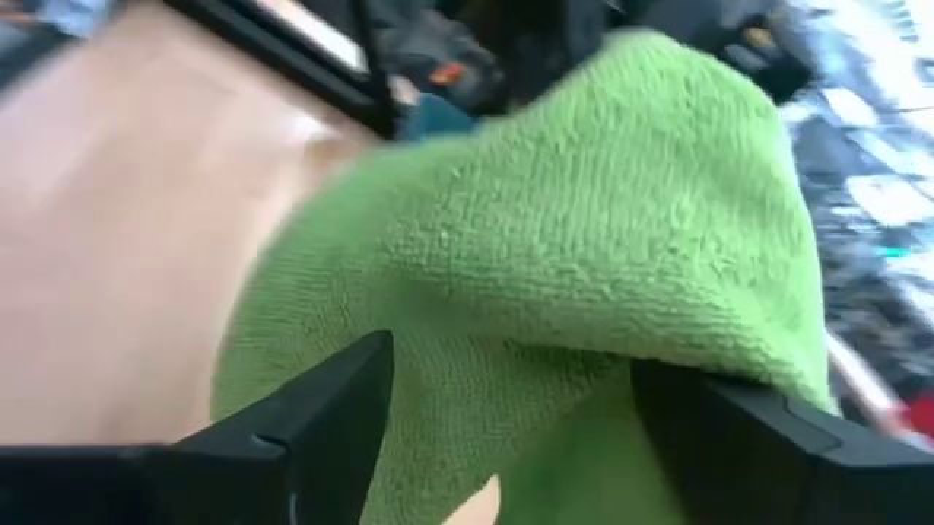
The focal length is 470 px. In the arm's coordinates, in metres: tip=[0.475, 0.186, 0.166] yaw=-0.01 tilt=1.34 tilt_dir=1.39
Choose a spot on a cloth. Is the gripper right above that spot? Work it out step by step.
Cloth: at (584, 263)
Spot straight below the gripper: (514, 345)
Error right in the image ≈ -0.011 m, ignoring height (the point only appears right of the landing spot because of the viewpoint)
Error up in the image ≈ -0.010 m, ignoring height (the point only appears above the landing spot because of the viewpoint)
Image right, in the arm's axes = (cos(yaw), sin(yaw)) = (cos(-0.01), sin(-0.01)) = (1.000, -0.010)
Image up, in the arm's axes = (-sin(yaw), cos(yaw)) = (0.010, 1.000)
Move = error right × image right + error up × image up = -0.011 × (1.000, -0.010) + (-0.010) × (0.010, 1.000) = (-0.011, -0.010) m
Target = tip + move = (0.475, 0.186) + (-0.011, -0.010) = (0.464, 0.176) m
Distance to move = √((-0.011)² + (-0.010)²) = 0.015 m
Lined up (within 0.02 m)? 0.015 < 0.02, so yes
